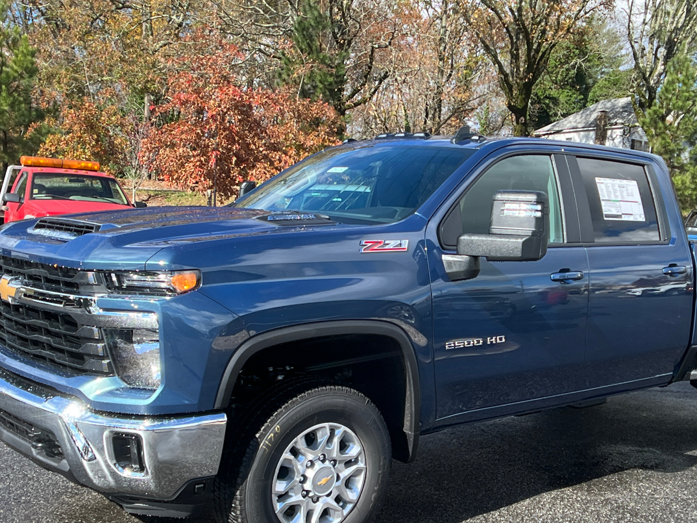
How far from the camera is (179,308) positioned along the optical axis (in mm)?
3075

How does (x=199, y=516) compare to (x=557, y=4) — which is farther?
(x=557, y=4)

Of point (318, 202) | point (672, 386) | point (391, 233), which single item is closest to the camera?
point (391, 233)

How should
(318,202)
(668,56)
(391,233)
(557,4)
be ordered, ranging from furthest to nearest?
(668,56) > (557,4) > (318,202) > (391,233)

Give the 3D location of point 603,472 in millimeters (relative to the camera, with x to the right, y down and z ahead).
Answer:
(1617, 1336, 4882)

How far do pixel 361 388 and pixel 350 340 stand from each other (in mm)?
354

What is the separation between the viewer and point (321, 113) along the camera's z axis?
20.2 meters

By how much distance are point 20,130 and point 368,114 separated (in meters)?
15.9

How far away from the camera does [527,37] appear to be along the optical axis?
25.3 metres

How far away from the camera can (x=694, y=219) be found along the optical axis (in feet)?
46.0

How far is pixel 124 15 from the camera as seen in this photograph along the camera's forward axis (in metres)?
31.7

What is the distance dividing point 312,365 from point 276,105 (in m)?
13.9

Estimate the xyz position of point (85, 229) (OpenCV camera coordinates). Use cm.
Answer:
(-114, -14, 360)

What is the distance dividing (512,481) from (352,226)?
2.06 meters

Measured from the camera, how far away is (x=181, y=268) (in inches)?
122

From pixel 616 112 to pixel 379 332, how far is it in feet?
144

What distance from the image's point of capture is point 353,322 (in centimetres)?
346

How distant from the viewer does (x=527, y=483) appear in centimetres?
469

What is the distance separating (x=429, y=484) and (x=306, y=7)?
828 inches

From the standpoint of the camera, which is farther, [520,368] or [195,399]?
[520,368]

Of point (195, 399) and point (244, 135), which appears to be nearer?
point (195, 399)

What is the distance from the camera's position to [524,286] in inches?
159

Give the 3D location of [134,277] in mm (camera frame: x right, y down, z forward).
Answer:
(-817, 65, 3121)
